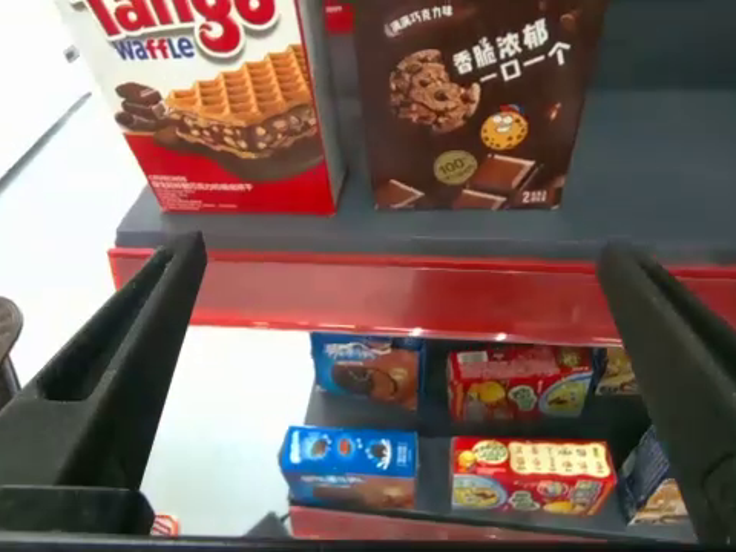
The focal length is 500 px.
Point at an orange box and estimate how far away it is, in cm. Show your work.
Position in the image: (517, 382)
Edge pixels: (450, 384), (591, 380)
Apparent size = sqrt((591 - 450)^2 + (384 - 380)^2) = 141 px
Physical size: about 14.9 cm
Depth = focal length * physical size / apparent size = 500 * 14.9 / 141 = 52.8 cm
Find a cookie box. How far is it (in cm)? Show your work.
Position in the image: (517, 474)
Edge pixels: (452, 473), (614, 479)
Apparent size = sqrt((614 - 452)^2 + (479 - 473)^2) = 162 px
Physical size: about 14.7 cm
Depth = focal length * physical size / apparent size = 500 * 14.7 / 162 = 45.4 cm
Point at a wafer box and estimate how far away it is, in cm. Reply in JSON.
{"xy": [213, 78], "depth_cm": 20.5}
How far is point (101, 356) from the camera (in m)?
0.090
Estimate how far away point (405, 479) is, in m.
0.473
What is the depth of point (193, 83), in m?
0.208
